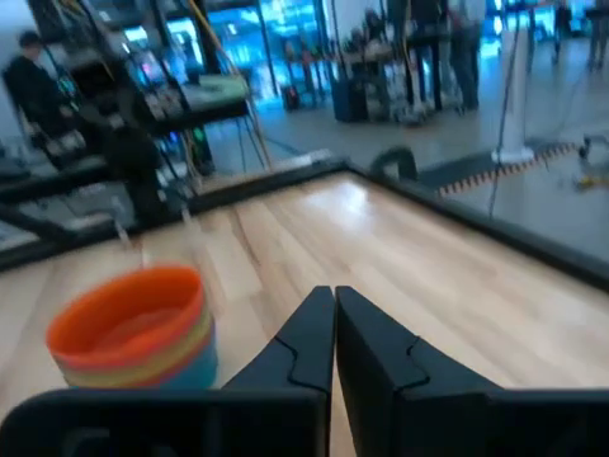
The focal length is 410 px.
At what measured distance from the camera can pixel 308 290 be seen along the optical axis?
43.9cm

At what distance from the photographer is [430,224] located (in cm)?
53.6

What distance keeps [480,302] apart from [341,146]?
386.7 centimetres

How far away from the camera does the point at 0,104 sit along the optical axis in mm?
3978

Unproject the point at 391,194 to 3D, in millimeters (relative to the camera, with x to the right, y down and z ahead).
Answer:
(138, -53, 654)

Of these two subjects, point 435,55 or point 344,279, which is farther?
point 435,55

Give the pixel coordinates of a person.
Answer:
(29, 76)

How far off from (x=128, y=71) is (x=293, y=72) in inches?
193.10

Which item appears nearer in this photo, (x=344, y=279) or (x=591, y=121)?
(x=344, y=279)

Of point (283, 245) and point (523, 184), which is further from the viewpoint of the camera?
point (523, 184)

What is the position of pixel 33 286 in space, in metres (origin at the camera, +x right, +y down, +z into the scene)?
(-0.374, 0.080, 0.558)

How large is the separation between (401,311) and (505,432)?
0.355 meters

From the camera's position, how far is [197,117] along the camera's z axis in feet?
3.481

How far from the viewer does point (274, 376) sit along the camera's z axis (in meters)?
0.061

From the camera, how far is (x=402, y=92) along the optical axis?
455.4 cm

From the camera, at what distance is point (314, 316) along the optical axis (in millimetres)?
85

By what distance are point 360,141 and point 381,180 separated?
3607mm

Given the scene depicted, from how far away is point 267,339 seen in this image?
0.373m
